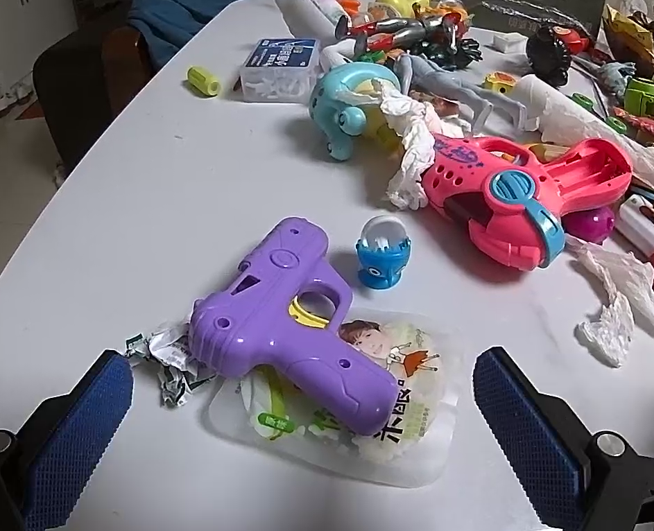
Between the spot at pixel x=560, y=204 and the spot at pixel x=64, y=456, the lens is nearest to the spot at pixel x=64, y=456.
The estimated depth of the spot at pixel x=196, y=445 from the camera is 15.1 cm.
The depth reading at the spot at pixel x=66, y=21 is 234.4 cm.
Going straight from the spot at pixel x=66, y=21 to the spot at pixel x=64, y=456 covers 346.9 cm.
